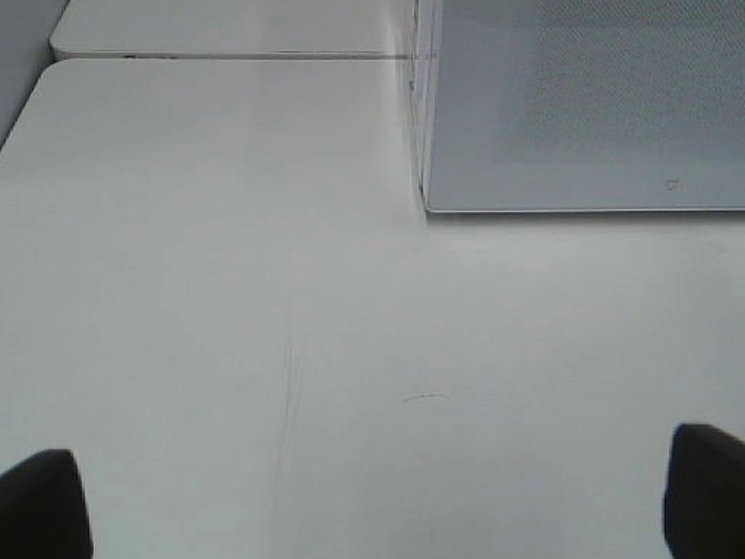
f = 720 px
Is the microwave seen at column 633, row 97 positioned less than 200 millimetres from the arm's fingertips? No
